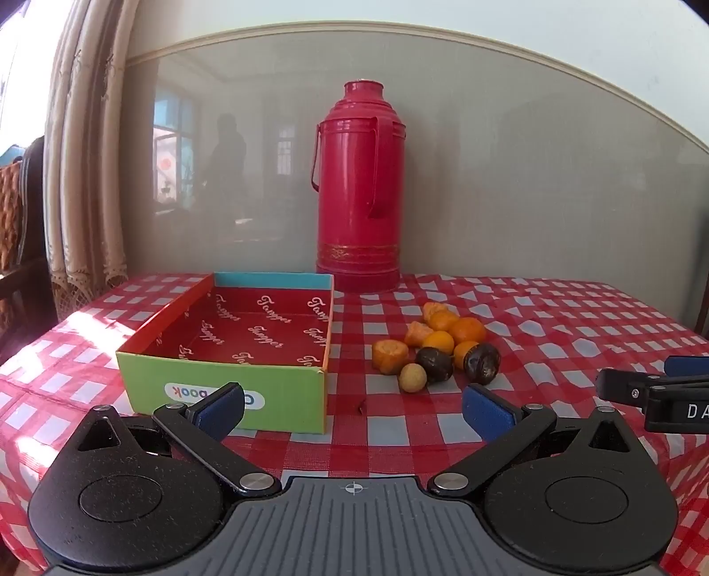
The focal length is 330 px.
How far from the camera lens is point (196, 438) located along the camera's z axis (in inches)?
2.92

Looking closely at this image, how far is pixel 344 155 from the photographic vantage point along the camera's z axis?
1.536ft

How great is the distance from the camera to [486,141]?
594mm

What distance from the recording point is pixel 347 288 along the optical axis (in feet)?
1.739

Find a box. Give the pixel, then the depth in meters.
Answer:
(221, 371), 0.202 meters

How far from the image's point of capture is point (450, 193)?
24.88 inches

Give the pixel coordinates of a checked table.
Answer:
(576, 319)

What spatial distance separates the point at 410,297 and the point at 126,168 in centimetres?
69.2

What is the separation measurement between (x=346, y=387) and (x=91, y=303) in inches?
18.62

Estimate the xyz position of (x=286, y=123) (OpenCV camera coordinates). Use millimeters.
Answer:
(-136, -364, 582)

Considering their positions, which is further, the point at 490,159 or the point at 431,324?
the point at 490,159

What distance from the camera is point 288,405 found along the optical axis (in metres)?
0.215

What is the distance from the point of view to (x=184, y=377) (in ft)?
0.664

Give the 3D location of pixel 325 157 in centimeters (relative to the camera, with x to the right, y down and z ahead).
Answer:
(-4.7, -23.8, 49.6)

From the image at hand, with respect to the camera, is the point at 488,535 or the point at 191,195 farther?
the point at 191,195

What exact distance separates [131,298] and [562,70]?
1040mm

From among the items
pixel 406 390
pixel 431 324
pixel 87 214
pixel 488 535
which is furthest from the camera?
pixel 87 214

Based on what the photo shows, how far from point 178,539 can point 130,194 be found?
80.8 cm

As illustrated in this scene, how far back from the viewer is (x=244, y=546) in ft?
0.136

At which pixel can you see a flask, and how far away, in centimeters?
[359, 191], 48.0 centimeters
